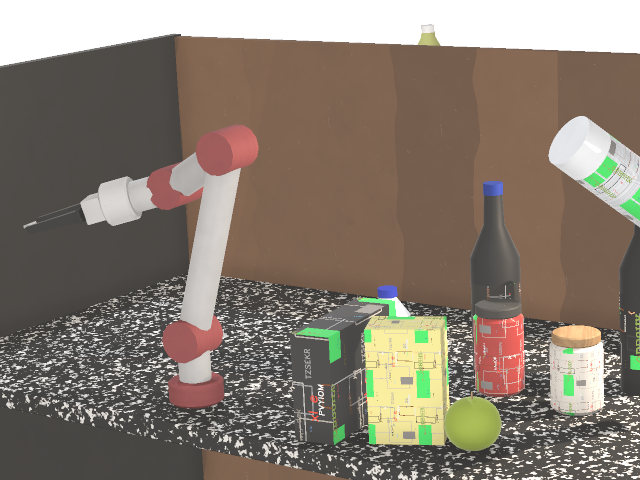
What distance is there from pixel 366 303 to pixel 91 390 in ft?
1.57

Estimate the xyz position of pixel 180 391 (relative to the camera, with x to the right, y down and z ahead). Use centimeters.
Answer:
(-20.8, 22.6, 273.2)

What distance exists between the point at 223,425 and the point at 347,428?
19.4 centimetres

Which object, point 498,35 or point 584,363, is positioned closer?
point 584,363

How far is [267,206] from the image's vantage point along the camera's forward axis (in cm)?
342.2

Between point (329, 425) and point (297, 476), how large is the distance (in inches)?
39.29

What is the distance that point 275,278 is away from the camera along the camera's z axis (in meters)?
3.45

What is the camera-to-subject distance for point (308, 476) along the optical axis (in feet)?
11.49

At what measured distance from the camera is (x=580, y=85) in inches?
117.31

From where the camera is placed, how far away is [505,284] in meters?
2.76

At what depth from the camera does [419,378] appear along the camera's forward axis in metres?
2.51

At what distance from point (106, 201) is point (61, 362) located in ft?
1.14

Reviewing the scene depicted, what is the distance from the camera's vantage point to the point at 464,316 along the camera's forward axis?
316.2 centimetres

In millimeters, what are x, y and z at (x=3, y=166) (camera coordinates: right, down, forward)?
(-542, -126, 3141)

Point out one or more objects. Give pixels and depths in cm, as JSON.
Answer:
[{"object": "box", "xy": [407, 379], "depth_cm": 251.1}]

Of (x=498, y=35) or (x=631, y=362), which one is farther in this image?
(x=498, y=35)

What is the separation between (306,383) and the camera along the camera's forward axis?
2545mm

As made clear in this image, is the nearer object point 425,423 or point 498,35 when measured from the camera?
point 425,423
